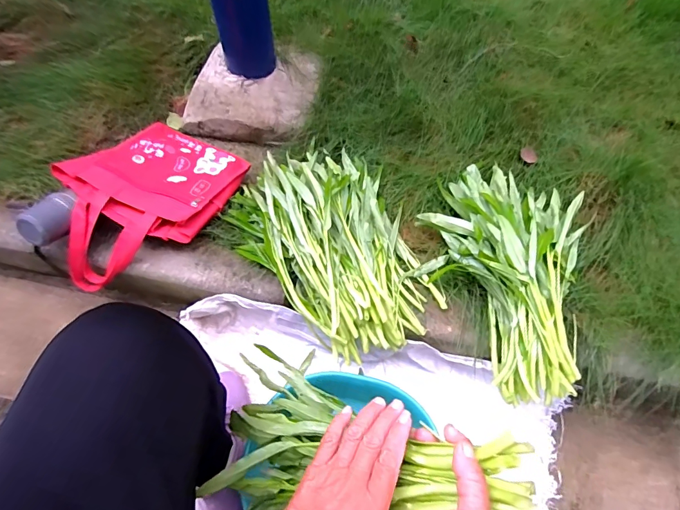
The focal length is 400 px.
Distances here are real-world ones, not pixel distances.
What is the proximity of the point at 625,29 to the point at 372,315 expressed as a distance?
1.193m

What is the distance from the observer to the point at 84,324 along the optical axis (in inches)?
15.05

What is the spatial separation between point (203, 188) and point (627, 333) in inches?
32.27

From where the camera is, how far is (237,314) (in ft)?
2.684

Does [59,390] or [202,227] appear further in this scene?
[202,227]

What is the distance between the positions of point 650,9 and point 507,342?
1213 mm

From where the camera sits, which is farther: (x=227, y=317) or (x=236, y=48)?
(x=236, y=48)

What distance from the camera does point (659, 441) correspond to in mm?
774

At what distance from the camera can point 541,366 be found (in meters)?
0.635

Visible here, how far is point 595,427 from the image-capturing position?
2.581 feet

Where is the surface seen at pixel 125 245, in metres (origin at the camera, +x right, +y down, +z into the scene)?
(-0.397, -0.019, 0.748)

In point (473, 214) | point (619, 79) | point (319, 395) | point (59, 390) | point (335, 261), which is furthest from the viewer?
point (619, 79)

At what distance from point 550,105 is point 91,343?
3.620 feet

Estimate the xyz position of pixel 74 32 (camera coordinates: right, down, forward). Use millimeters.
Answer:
(-713, -597, 1083)

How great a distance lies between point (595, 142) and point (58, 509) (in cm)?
112.0

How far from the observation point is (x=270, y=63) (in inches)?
39.27

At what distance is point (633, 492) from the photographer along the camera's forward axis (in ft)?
2.385

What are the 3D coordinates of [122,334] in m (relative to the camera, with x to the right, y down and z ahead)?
(-0.210, 0.077, 0.389)

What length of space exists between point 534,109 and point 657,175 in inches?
12.08

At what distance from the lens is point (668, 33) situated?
115.7 cm

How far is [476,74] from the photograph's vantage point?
106.7cm

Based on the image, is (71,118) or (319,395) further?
(71,118)

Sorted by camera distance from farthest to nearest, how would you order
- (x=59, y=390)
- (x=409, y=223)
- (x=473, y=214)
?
(x=409, y=223), (x=473, y=214), (x=59, y=390)
